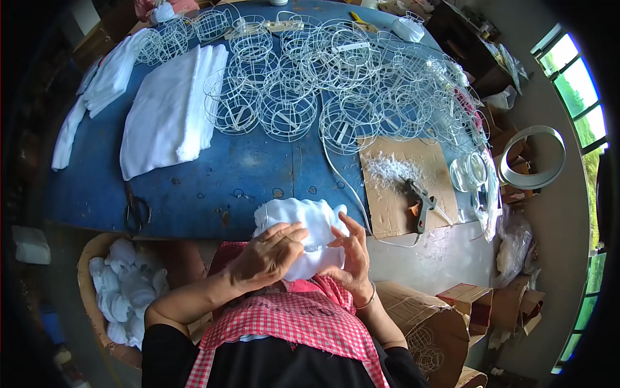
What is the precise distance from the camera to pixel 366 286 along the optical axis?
0.31 m

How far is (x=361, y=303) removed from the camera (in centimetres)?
30.9

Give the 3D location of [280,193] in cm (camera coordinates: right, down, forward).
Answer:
(-6.2, -0.9, 44.9)

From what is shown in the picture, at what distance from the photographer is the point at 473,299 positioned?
79.3 cm

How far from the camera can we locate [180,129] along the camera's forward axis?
0.38 m

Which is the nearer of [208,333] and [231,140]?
[208,333]

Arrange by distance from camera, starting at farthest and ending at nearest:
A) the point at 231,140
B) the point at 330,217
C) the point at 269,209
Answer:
the point at 231,140 → the point at 330,217 → the point at 269,209

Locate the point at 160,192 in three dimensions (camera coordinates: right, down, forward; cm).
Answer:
(-38.2, -1.2, 41.0)

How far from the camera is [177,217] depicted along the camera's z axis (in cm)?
40.9

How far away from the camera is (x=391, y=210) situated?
459 millimetres

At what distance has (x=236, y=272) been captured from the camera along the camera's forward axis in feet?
0.85

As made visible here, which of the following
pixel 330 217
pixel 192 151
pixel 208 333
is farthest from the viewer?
pixel 192 151

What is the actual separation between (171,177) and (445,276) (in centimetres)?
163.6

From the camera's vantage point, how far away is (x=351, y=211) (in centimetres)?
45.7

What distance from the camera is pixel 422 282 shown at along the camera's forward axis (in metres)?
1.08

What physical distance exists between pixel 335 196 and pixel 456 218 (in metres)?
0.40

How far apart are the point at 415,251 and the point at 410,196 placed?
0.88 m

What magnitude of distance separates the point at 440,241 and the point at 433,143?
0.95m

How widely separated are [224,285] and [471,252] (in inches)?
66.26

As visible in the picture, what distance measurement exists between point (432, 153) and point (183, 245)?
3.281ft

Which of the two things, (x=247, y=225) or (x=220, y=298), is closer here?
(x=220, y=298)

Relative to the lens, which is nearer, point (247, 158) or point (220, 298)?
point (220, 298)

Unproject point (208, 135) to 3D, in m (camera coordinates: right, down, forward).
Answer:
(-0.254, -0.158, 0.448)
